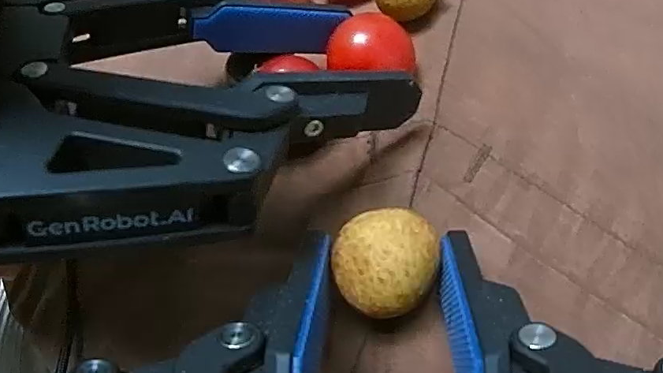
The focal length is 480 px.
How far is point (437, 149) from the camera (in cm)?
15.8
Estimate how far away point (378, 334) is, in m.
0.128
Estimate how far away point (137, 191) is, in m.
0.076
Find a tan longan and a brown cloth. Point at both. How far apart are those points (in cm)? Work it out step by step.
Tan longan: pixel (385, 261), depth ≈ 10.8 cm
Brown cloth: pixel (657, 88), depth ≈ 14.7 cm
Difference across the image ≈ 10.4 cm
Depth difference = 14.7 - 10.8 = 3.9 cm
Straight-line distance = √(difference across the image² + depth difference²) = √(10.4² + 3.9²) = 11.1 cm
